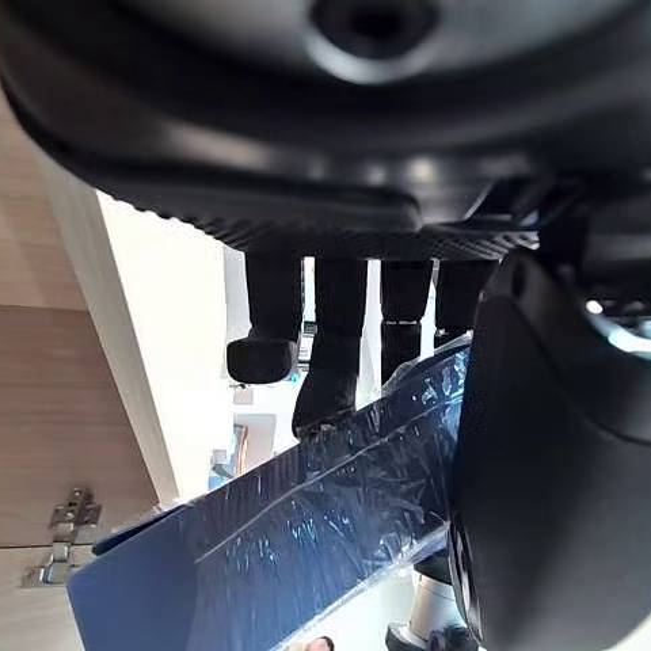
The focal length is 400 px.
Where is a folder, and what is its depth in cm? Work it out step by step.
Location: (315, 528)
Edges: (260, 467), (339, 603)
Size in the image = √((339 - 260)² + (603 - 467)²) = 157 px
Physical size ≈ 3.6 cm
Distance = focal length · physical size / size in the image = 400 · 3.6 / 157 = 9.2 cm
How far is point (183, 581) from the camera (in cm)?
9.1
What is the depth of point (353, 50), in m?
0.04
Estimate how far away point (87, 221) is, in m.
0.16
